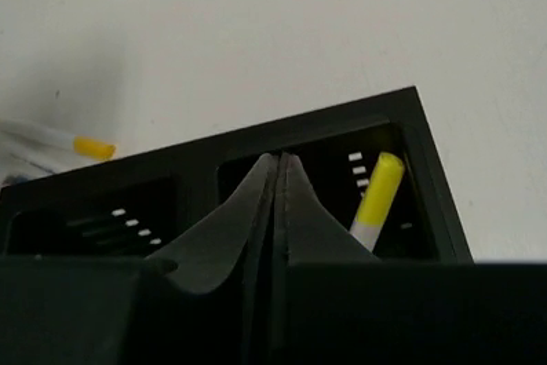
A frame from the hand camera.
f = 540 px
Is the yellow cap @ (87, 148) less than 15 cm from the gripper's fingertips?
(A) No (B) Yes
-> (A) No
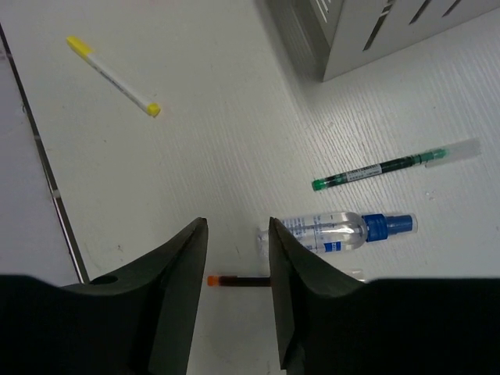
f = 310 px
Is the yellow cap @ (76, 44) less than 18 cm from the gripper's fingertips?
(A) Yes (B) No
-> (B) No
